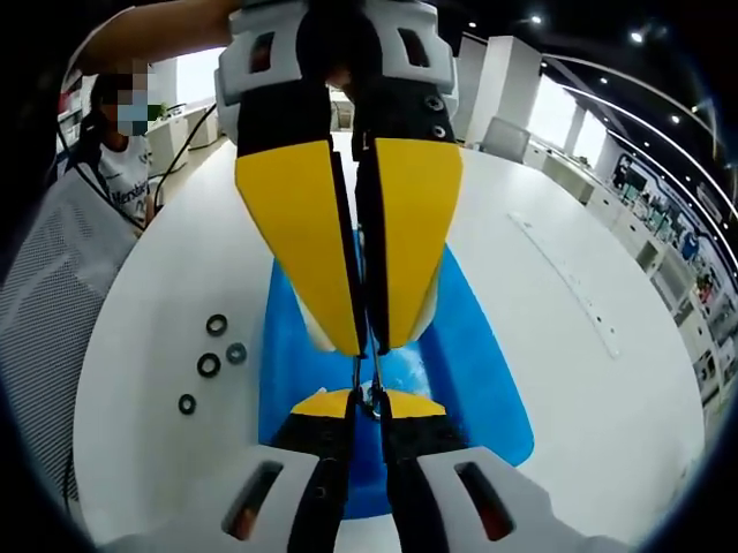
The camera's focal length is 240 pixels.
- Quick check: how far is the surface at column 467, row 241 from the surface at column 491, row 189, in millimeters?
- Approximately 253 millimeters.
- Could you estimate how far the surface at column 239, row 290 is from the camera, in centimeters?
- Approximately 18.5 centimeters.
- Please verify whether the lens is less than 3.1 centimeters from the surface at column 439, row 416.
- No.
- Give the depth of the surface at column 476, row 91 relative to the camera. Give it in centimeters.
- Approximately 298.4 centimeters.
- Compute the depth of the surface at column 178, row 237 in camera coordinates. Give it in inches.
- Approximately 8.7 inches.
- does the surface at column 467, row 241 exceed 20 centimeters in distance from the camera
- Yes.
